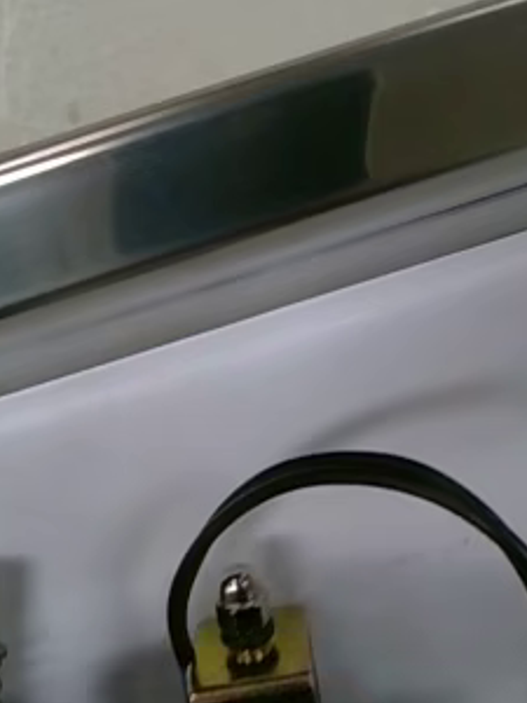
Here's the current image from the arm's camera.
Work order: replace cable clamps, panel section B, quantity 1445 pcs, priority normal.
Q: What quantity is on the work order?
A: The quantity is 1445 pcs.
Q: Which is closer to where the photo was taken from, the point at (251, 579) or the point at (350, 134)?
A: The point at (350, 134).
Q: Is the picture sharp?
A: No, it's somewhat blurry.
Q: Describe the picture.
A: A black cable curves over a pale surface beside a yellowish metal bracket with a shiny domed fastener, with a glossy metal strip running diagonally above.
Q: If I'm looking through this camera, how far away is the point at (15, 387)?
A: 10.5 cm.
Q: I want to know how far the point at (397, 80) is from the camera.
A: 7.5 cm.
